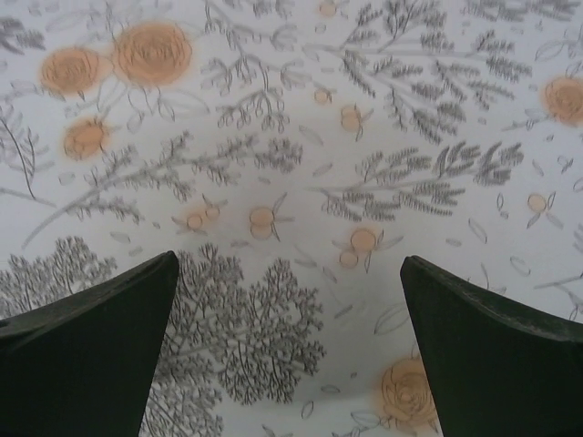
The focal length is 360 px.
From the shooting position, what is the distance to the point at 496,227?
17.1cm

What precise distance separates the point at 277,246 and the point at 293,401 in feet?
0.214

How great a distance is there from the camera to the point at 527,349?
0.070 m

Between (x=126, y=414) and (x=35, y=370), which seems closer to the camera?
(x=35, y=370)

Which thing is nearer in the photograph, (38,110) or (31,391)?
(31,391)

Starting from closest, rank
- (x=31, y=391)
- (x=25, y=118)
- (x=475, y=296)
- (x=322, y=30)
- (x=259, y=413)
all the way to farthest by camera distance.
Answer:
1. (x=31, y=391)
2. (x=475, y=296)
3. (x=259, y=413)
4. (x=25, y=118)
5. (x=322, y=30)

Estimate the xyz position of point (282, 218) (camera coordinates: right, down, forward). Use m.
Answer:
(-0.005, 0.000, 0.166)

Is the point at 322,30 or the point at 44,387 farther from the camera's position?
the point at 322,30

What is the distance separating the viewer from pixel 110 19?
18.7 cm

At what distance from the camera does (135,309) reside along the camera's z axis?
11.0 cm

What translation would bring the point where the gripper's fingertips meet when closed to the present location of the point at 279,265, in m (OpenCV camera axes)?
(-0.005, 0.002, 0.011)

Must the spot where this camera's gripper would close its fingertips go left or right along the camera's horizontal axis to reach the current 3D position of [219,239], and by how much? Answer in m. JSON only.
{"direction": "left", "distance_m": 0.031}

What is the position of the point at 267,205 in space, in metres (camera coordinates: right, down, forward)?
(-0.012, -0.005, 0.167)

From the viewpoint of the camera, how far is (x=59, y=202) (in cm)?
16.1

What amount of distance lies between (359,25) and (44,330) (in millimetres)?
199

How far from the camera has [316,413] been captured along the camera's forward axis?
5.72 inches

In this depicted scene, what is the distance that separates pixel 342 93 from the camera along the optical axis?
18.4 centimetres

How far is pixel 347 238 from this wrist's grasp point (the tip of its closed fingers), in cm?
3.2

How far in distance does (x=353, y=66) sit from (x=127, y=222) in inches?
5.42

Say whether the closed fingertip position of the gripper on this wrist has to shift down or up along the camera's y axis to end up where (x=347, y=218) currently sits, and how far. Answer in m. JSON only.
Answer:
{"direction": "up", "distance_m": 0.019}

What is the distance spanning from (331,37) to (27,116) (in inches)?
6.20

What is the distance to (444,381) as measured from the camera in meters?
0.109

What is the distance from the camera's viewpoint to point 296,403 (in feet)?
0.479

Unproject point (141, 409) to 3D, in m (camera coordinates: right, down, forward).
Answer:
(-0.050, 0.063, 0.116)

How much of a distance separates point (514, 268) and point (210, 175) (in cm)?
14.9

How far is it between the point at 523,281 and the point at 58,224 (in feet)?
0.699

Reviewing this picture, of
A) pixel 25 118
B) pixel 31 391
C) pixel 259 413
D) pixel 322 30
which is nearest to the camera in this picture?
pixel 31 391
